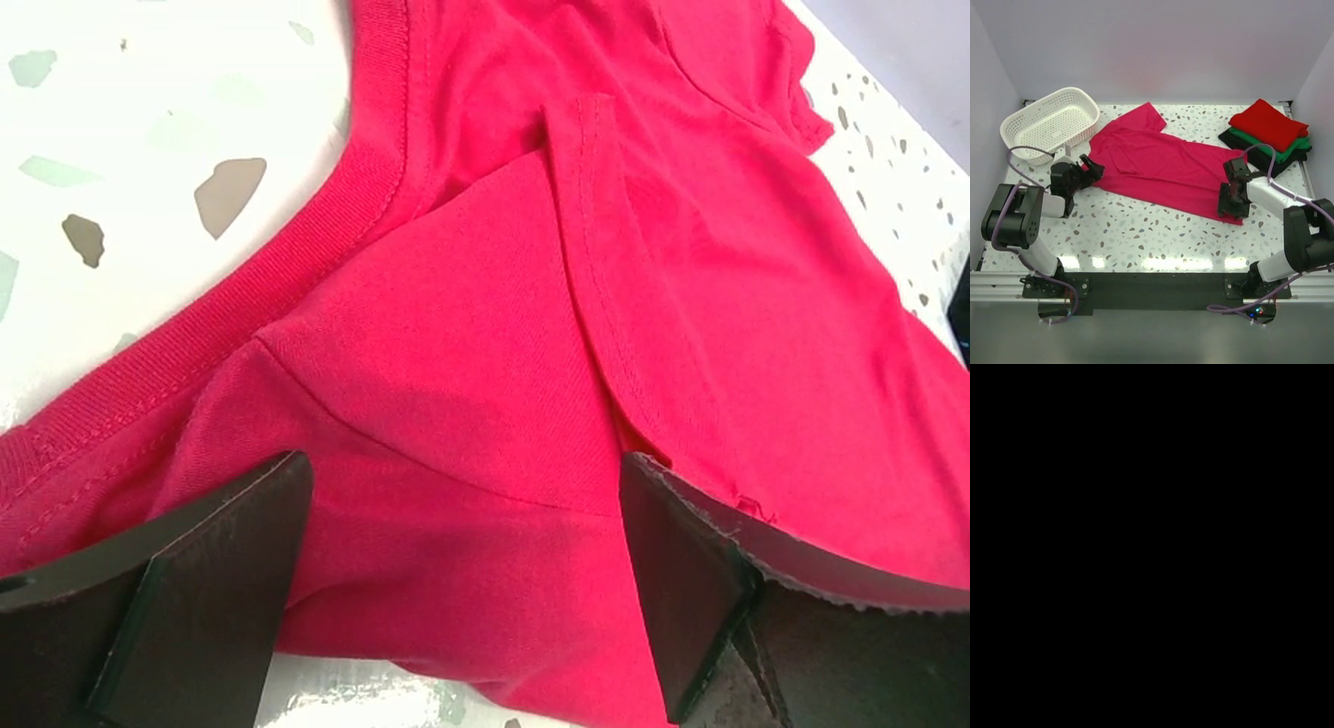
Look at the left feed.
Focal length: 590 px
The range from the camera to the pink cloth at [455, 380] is 17 cm.
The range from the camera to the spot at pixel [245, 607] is 11 cm.
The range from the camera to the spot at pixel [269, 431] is 14 cm.
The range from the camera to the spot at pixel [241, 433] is 14 cm.
